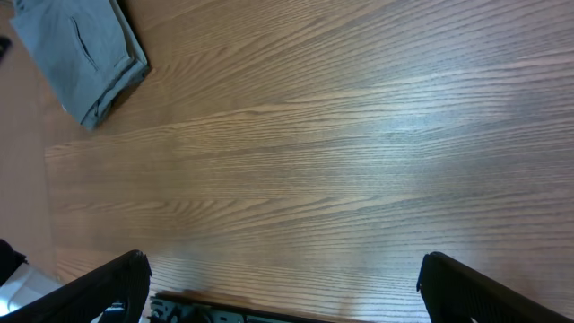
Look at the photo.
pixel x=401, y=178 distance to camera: 41.3 cm
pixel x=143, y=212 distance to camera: 64.9 cm
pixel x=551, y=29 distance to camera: 33.5 cm
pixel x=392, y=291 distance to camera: 42.5 cm
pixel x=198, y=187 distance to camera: 57.5 cm
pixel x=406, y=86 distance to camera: 40.4 cm
